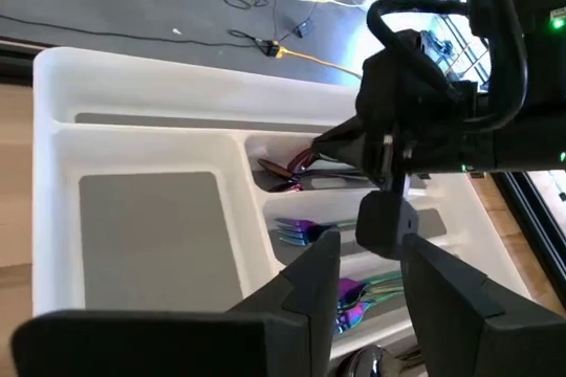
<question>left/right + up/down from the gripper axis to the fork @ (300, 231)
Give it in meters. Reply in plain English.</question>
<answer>To line the gripper up with the fork @ (300, 231) in its own frame, it should move 0.038m left and 0.077m down.</answer>
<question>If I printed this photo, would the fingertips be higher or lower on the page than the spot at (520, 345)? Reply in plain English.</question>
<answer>The fingertips are higher in the photo.</answer>
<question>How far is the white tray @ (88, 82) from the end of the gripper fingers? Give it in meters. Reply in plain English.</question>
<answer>The distance separating the white tray @ (88, 82) from the fingertips is 0.264m.</answer>
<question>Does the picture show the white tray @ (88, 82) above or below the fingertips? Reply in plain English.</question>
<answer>In the picture, the white tray @ (88, 82) is above the fingertips.</answer>
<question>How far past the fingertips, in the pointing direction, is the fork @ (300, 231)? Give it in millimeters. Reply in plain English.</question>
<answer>Moving straight along its axis, the tool tip reaches the level of the fork @ (300, 231) after 167mm.</answer>
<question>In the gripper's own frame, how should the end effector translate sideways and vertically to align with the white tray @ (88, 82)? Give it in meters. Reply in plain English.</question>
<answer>The in-plane displacement from the gripper axis to the white tray @ (88, 82) amounts to 0.196m left and 0.047m up.</answer>
